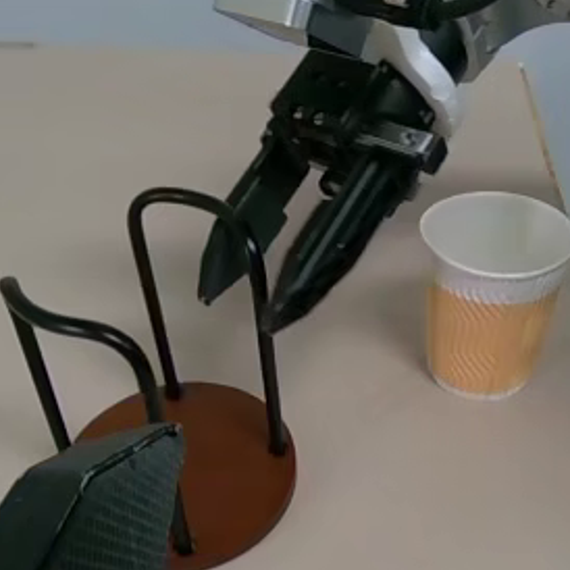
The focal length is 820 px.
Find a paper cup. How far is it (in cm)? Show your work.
Pixel: (502, 246)
Endpoints: (496, 194), (508, 395)
Size in the image = sqrt((508 - 496)^2 + (395 - 194)^2) = 201 px
Actual size ≈ 10.2 cm
Depth = focal length * actual size / size in the image = 820 * 10.2 / 201 = 41.6 cm
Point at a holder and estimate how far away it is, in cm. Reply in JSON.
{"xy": [238, 475], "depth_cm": 36.7}
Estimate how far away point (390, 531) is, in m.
0.355
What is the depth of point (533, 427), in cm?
39.8
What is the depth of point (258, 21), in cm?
26.6
